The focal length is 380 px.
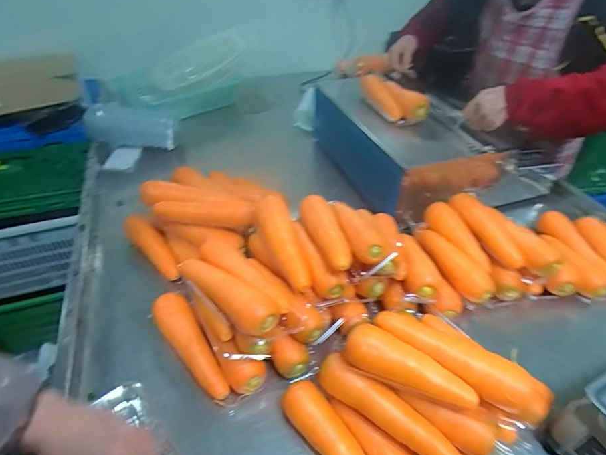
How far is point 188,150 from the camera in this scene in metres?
1.11

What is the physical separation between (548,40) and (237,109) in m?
0.96

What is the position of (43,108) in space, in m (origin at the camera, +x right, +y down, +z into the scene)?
(-0.728, -0.333, 1.119)

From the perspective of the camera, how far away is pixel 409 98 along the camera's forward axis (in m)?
0.93

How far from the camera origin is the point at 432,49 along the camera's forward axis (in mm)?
1195

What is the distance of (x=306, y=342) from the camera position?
551 millimetres

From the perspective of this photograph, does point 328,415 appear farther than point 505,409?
Yes

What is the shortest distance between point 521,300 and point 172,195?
66.3cm

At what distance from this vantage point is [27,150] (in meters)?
1.09

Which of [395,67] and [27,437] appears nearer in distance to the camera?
[27,437]

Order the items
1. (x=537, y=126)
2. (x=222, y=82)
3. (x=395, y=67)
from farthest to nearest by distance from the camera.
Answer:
(x=222, y=82), (x=395, y=67), (x=537, y=126)

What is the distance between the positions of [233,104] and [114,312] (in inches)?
36.34

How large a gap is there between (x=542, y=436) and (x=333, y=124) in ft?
3.00

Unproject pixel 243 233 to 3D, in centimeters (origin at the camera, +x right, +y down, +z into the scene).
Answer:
(-11.3, 1.3, 73.5)

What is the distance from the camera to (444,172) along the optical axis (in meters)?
0.75

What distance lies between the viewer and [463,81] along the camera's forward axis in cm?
130.3

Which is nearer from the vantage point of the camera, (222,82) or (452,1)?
(452,1)

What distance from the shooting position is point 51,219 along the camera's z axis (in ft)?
3.86

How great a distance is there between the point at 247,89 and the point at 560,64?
0.96 meters

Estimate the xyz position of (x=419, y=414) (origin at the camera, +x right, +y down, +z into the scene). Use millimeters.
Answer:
(139, 224, 445)

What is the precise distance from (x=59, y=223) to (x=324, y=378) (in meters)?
1.06

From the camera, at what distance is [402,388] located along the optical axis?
1.469ft

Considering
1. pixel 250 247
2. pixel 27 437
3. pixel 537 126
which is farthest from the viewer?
pixel 537 126
